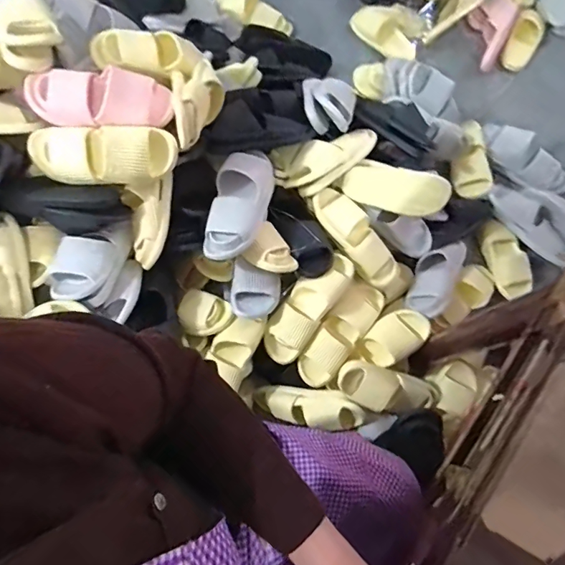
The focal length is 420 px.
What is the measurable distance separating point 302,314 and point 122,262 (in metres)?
0.430

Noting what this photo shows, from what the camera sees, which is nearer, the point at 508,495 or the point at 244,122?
the point at 508,495

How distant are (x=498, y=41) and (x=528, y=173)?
484 mm

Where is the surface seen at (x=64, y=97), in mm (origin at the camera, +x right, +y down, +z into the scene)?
(-425, -360, 805)

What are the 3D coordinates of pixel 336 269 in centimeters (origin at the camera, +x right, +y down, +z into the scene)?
(12.5, -2.9, 98.5)

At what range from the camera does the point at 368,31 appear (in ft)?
4.906

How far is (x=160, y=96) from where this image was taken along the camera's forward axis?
2.816ft

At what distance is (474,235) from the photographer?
4.252ft

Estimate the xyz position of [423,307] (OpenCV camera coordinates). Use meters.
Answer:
(0.361, 0.066, 1.092)

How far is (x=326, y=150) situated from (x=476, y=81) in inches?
30.29

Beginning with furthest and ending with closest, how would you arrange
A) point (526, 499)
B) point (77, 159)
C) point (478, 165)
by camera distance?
point (478, 165)
point (77, 159)
point (526, 499)

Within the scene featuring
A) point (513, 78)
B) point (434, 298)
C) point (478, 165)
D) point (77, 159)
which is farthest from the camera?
point (513, 78)

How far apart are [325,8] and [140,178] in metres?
1.119

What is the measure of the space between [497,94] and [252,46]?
0.839 m

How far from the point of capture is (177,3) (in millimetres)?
1237

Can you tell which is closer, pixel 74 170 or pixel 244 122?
pixel 74 170

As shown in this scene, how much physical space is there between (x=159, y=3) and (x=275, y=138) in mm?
660

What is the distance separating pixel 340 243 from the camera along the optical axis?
1.053 metres

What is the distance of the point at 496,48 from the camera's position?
1.464 meters

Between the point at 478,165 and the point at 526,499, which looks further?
the point at 478,165

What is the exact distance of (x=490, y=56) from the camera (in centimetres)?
146.0

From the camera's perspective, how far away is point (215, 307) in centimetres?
100.2

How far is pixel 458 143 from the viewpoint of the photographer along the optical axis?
1299 mm
